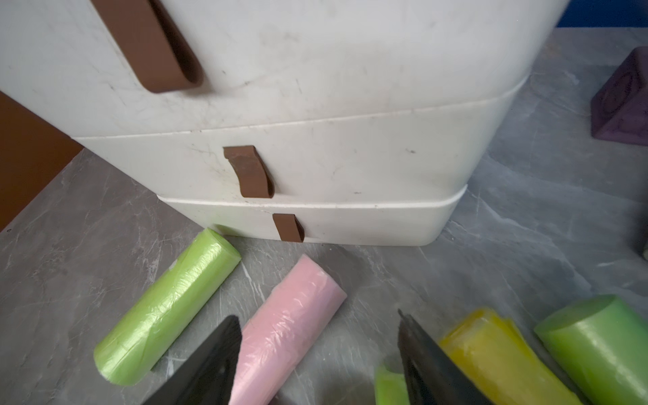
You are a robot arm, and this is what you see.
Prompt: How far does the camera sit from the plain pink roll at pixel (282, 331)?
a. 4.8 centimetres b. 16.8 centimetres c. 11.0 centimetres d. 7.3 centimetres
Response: b

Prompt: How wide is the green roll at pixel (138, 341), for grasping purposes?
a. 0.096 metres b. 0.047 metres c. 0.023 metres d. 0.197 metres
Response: b

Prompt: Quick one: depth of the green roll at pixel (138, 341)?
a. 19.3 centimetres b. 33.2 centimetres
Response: a

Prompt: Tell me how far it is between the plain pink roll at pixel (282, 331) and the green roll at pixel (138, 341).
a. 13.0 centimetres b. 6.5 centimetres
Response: a

